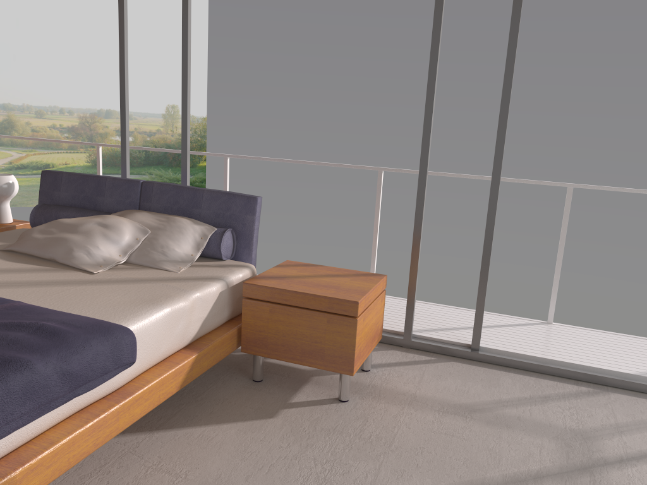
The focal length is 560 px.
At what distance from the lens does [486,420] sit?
2.78m

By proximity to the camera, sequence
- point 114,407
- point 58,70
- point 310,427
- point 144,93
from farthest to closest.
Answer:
1. point 144,93
2. point 58,70
3. point 310,427
4. point 114,407

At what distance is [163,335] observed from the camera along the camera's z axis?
8.03ft

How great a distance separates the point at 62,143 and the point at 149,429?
21009 millimetres

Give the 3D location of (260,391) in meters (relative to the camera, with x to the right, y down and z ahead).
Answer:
(-0.33, 0.78, 2.94)

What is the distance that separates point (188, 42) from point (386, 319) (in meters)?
2.34

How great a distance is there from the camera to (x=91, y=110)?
69.7 ft

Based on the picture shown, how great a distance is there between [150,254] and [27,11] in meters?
20.6

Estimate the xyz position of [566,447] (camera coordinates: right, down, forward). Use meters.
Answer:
(1.12, 0.94, 2.58)

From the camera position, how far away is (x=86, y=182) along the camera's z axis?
12.3 ft

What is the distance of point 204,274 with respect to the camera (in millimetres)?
2966

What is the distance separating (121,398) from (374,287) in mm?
1364

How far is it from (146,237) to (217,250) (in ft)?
1.33

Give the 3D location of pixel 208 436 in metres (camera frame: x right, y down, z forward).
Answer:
(-0.51, 0.86, 2.50)

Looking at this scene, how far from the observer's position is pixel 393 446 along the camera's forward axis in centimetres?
251

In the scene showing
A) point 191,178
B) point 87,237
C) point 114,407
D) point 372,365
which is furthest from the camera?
point 191,178

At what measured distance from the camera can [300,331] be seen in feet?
9.26

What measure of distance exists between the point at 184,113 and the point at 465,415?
8.83 ft

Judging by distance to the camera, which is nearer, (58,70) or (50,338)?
(50,338)

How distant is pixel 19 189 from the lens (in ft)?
67.5

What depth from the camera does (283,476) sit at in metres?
2.25

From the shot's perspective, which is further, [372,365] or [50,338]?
[372,365]

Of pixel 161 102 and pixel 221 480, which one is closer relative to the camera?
pixel 221 480
